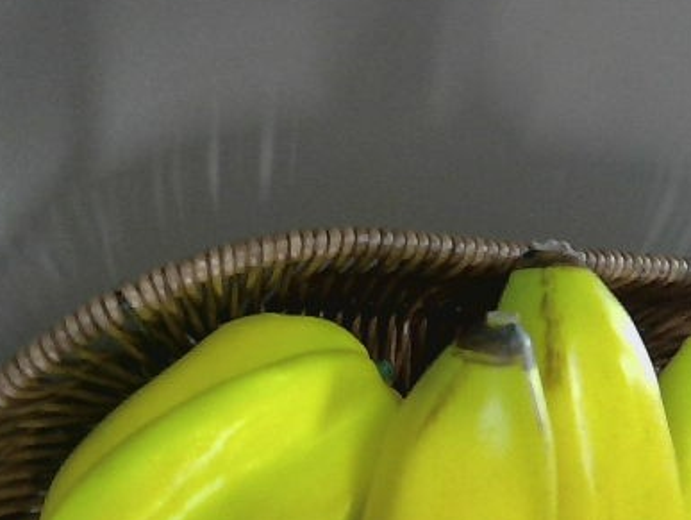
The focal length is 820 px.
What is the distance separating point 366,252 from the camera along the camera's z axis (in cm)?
20.0

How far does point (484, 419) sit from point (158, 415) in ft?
0.256

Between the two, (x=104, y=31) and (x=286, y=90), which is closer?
(x=104, y=31)

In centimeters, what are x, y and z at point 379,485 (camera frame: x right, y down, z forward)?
(0.7, 4.6, 17.4)

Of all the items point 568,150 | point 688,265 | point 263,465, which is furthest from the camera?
point 568,150

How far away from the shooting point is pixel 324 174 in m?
0.236

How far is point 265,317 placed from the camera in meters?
0.211

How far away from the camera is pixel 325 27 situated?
0.725ft

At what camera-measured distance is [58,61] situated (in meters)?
0.199

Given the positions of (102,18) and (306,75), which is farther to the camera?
(306,75)

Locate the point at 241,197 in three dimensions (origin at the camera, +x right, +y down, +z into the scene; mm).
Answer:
(-29, -18, 230)

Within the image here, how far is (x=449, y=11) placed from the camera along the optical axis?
9.13 inches

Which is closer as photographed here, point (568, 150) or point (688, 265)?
point (688, 265)

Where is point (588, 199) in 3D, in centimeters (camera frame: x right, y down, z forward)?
(7.8, -2.0, 27.2)

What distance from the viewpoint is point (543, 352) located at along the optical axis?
18.6cm

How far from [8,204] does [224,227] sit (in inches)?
2.30

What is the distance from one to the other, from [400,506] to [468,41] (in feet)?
0.440

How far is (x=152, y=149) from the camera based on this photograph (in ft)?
0.707

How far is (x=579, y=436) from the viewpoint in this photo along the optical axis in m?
0.179

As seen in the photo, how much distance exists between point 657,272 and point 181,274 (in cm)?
12.8

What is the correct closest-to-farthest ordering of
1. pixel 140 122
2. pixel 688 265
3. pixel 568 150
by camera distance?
1. pixel 140 122
2. pixel 688 265
3. pixel 568 150

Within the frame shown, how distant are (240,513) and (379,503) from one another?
33mm
